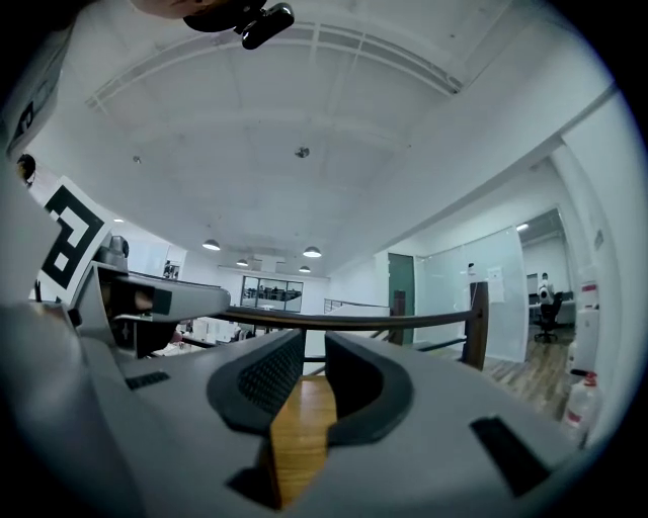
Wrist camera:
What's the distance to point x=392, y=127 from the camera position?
Roughly 1.67 meters
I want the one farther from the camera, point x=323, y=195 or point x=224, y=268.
Point x=224, y=268
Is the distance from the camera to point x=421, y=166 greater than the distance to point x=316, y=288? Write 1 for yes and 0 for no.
0
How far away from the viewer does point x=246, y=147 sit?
Roughly 2.19 meters
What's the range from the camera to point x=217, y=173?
Roughly 2.68 meters
